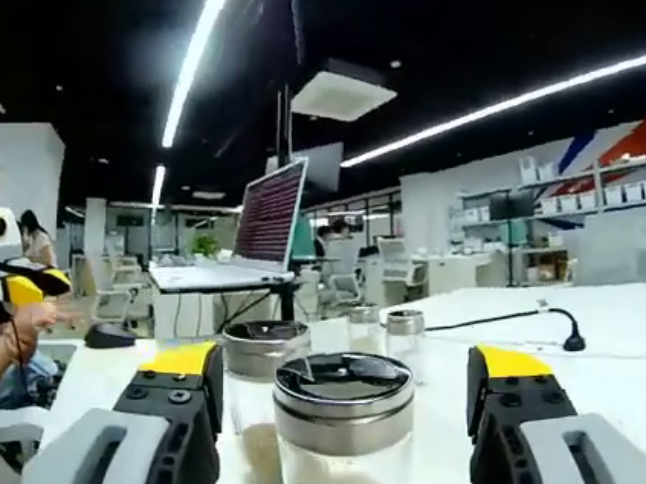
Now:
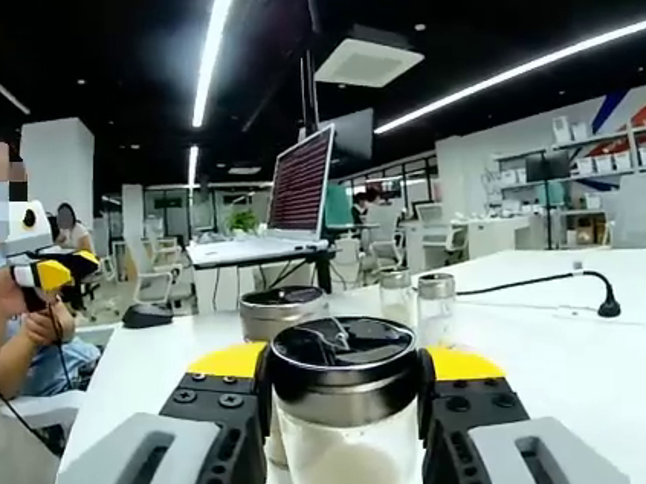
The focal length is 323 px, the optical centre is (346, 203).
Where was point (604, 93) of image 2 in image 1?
[572, 134]
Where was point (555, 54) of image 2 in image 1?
[528, 94]
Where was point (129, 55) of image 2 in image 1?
[107, 65]
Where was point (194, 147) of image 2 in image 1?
[161, 166]
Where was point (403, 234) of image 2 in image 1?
[364, 268]
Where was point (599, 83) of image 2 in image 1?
[568, 123]
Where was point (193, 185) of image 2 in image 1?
[157, 205]
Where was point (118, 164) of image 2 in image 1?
[85, 175]
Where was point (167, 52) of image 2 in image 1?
[147, 67]
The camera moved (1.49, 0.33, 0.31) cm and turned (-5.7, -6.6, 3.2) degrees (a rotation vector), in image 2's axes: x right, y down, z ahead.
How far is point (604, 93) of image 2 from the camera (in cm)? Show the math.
Same point in image 1: (572, 134)
Lens distortion: too large to triangulate
Depth ≈ 373.3 cm
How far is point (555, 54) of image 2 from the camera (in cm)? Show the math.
Same point in image 1: (528, 94)
Lens distortion: too large to triangulate
Depth ≈ 268.6 cm
